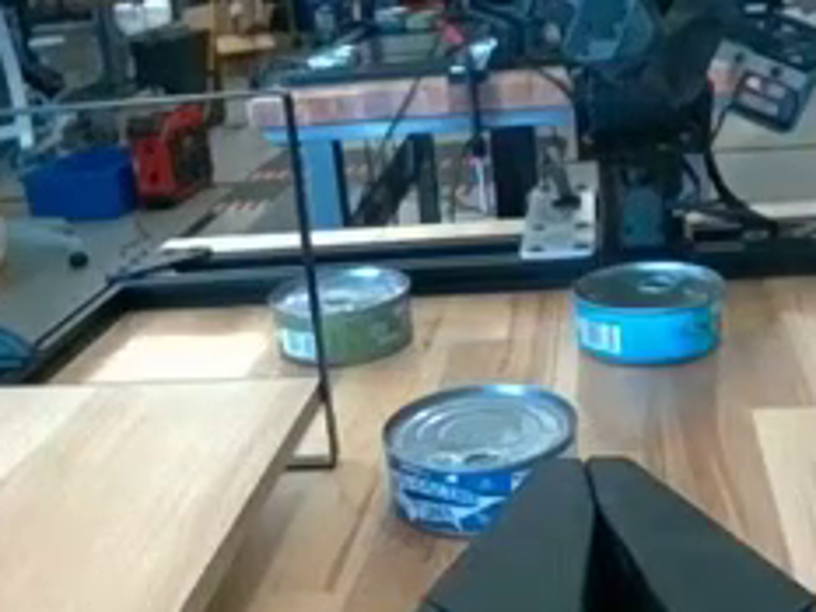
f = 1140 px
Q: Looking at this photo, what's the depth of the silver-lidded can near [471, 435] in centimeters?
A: 49.7 cm
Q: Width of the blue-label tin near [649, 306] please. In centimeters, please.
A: 8.1 cm
